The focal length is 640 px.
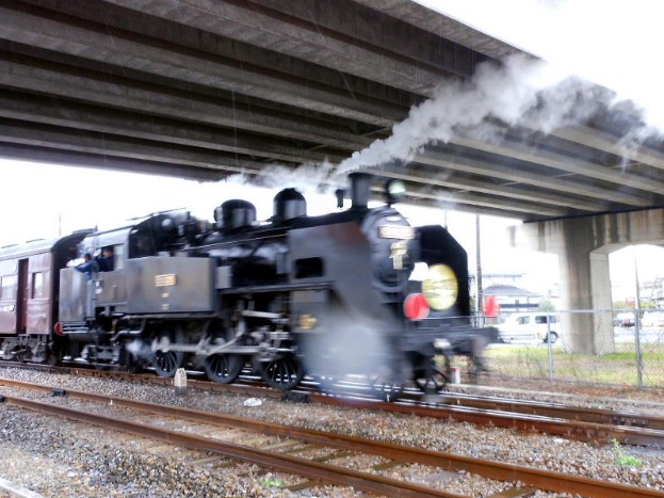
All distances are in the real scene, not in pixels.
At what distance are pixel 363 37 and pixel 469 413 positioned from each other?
215 inches

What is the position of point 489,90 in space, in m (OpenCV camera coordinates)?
(2.68, -2.70, 10.65)

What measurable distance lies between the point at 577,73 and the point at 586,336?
16.0 meters

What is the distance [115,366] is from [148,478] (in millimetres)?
9970

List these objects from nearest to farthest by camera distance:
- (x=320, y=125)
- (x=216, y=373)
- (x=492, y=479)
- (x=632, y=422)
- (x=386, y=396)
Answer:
(x=492, y=479)
(x=632, y=422)
(x=386, y=396)
(x=216, y=373)
(x=320, y=125)

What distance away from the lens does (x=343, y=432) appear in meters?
7.91

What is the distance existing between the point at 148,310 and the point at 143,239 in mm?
1764

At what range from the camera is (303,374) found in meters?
10.1

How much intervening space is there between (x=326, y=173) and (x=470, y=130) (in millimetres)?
5106

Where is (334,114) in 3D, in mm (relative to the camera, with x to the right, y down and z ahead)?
(46, -2706, 12778)

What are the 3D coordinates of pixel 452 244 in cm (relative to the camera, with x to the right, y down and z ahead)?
(185, -7, 969)

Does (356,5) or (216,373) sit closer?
(356,5)

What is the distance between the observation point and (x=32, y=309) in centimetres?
1693

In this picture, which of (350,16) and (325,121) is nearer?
(350,16)

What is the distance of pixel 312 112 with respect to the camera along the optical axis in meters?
13.5

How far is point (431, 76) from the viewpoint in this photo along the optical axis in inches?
418

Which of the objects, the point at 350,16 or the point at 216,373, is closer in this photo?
the point at 350,16

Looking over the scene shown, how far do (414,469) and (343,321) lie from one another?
2967 mm

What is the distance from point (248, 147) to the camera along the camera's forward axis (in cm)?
1499

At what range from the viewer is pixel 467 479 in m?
5.79

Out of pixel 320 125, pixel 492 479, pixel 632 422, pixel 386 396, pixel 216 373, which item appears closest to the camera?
pixel 492 479

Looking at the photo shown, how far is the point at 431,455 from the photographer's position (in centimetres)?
632

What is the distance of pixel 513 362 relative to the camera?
1635 cm
